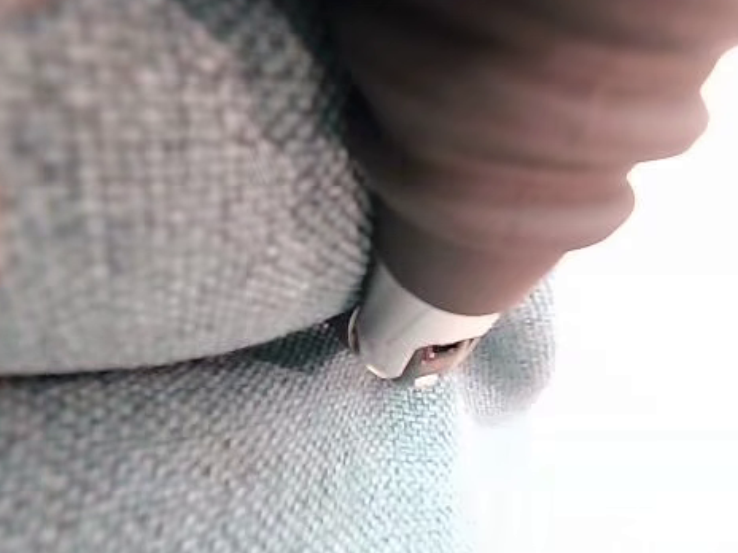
| the spot at column 393, row 201 distance from viewpoint | 0.068 m |
| the cushion at column 129, row 518 distance to camera | 0.068 m |
| lens-to-spot at column 255, row 520 distance | 0.081 m |
| more distant of the spot at column 439, row 81 / the spot at column 377, row 433 | the spot at column 377, row 433 |
